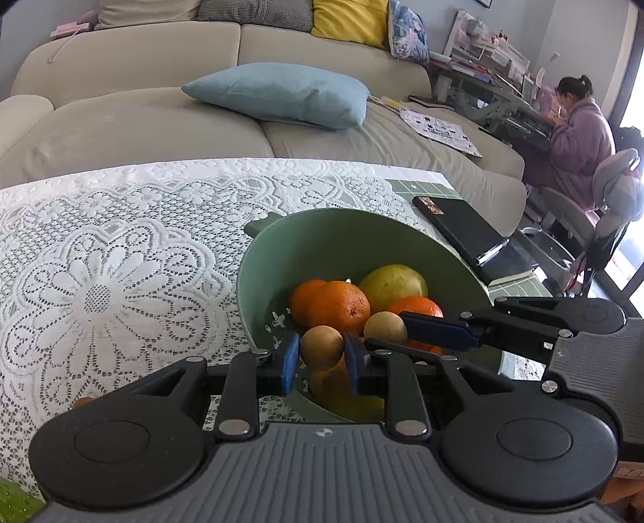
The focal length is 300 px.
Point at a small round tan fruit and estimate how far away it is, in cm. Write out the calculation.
Position in the image: (320, 345)
Edge pixels: (321, 325), (321, 370)
Size in pixels = 370 - 325 = 45 px
Real size ≈ 2.3 cm
Depth = focal length * real size / size in pixels = 300 * 2.3 / 45 = 15.3 cm
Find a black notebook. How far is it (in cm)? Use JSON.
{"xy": [495, 262], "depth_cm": 40.1}
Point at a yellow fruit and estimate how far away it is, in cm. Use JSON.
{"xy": [387, 284], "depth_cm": 24.2}
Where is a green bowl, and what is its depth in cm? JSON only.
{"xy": [327, 244], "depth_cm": 26.6}
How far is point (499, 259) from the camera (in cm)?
41.2
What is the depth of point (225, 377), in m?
0.091
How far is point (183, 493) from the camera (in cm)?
3.8
